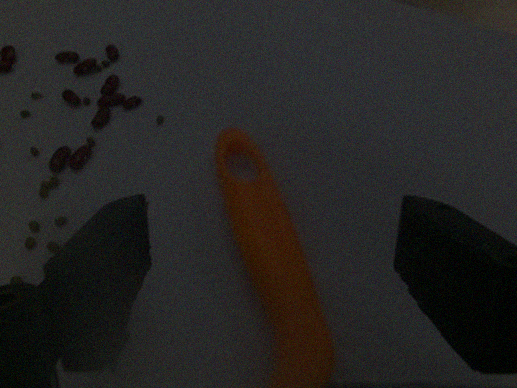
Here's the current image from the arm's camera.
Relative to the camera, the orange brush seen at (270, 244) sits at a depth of 0.144 m.
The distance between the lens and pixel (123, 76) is 0.214 m.
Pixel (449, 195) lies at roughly 0.172 m from the camera.
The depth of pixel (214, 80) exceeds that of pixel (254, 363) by 0.087 m.
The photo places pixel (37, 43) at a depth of 0.232 m.
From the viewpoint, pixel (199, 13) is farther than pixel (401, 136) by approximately 0.063 m.
